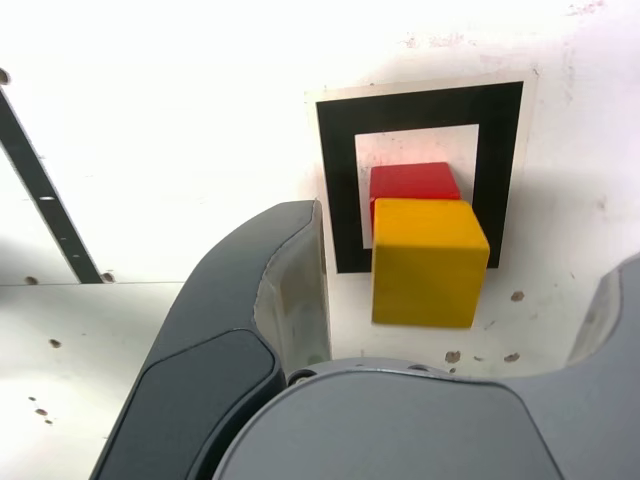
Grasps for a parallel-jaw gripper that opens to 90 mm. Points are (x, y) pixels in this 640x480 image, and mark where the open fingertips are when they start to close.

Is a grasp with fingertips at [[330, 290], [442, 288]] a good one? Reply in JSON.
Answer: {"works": false, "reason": "finger_hits_object"}

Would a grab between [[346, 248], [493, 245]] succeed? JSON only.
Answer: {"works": true}

